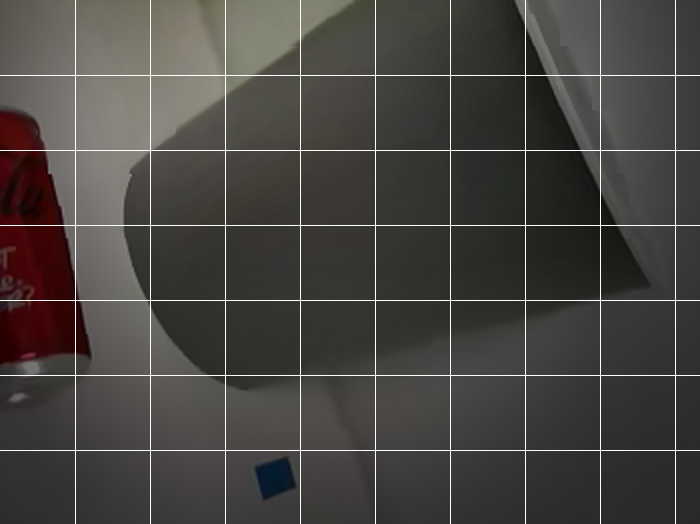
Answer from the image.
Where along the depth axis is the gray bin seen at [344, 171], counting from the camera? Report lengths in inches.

13.7

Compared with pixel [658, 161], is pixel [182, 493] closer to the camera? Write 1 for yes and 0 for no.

1

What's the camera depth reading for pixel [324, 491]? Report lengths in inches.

19.3

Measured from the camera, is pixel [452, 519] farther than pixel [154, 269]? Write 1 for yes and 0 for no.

1

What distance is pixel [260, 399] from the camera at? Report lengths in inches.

18.4

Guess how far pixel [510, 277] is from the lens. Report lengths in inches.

13.7

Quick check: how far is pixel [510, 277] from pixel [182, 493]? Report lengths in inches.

7.3

